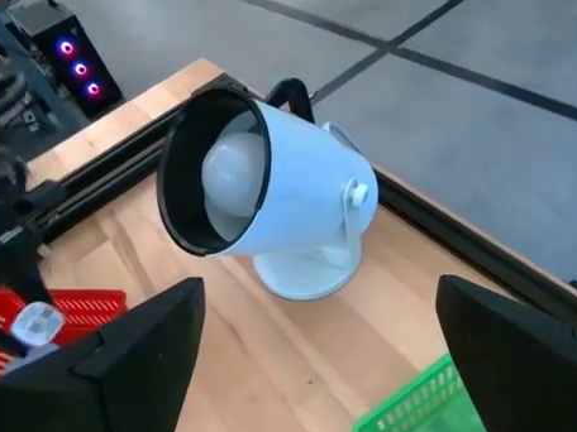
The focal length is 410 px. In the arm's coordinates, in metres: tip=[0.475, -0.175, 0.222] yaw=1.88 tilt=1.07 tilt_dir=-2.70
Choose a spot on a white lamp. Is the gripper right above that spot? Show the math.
White lamp: at (267, 188)
Spot straight below the gripper: below the image
Gap right in the image ≈ -0.038 m
Gap up in the image ≈ 0.109 m
Image right, in the arm's axes = (cos(yaw), sin(yaw)) = (cos(1.88), sin(1.88)) = (-0.304, 0.953)
Image up, in the arm's axes = (-sin(yaw), cos(yaw)) = (-0.953, -0.304)
Move = gap right × image right + gap up × image up = -0.038 × (-0.304, 0.953) + 0.109 × (-0.953, -0.304) = (-0.092, -0.069) m
Target = tip + move = (0.475, -0.175) + (-0.092, -0.069) = (0.383, -0.244) m
Distance to move = √((-0.092)² + (-0.069)²) = 0.115 m
Lined up (within 0.02 m)? 0.115 ≥ 0.02, so no
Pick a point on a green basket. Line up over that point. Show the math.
Green basket: at (424, 422)
Spot straight below the gripper: below the image
Gap right in the image ≈ 0.032 m
Gap up in the image ≈ 0.021 m
Image right, in the arm's axes = (cos(yaw), sin(yaw)) = (cos(1.88), sin(1.88)) = (-0.304, 0.953)
Image up, in the arm's axes = (-sin(yaw), cos(yaw)) = (-0.953, -0.304)
Move = gap right × image right + gap up × image up = 0.032 × (-0.304, 0.953) + 0.021 × (-0.953, -0.304) = (-0.030, 0.024) m
Target = tip + move = (0.475, -0.175) + (-0.030, 0.024) = (0.445, -0.151) m
Distance to move = √((-0.030)² + 0.024²) = 0.038 m
Lined up before the move (within 0.02 m)? 0.038 ≥ 0.02, so no
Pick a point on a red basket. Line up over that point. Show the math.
Red basket: at (90, 308)
Spot straight below the gripper: below the image
Gap right in the image ≈ -0.245 m
Gap up in the image ≈ 0.127 m
Image right, in the arm's axes = (cos(yaw), sin(yaw)) = (cos(1.88), sin(1.88)) = (-0.304, 0.953)
Image up, in the arm's axes = (-sin(yaw), cos(yaw)) = (-0.953, -0.304)
Move = gap right × image right + gap up × image up = -0.245 × (-0.304, 0.953) + 0.127 × (-0.953, -0.304) = (-0.047, -0.272) m
Target = tip + move = (0.475, -0.175) + (-0.047, -0.272) = (0.428, -0.447) m
Distance to move = √((-0.047)² + (-0.272)²) = 0.276 m
Lined up before the move (within 0.02 m)? 0.276 ≥ 0.02, so no
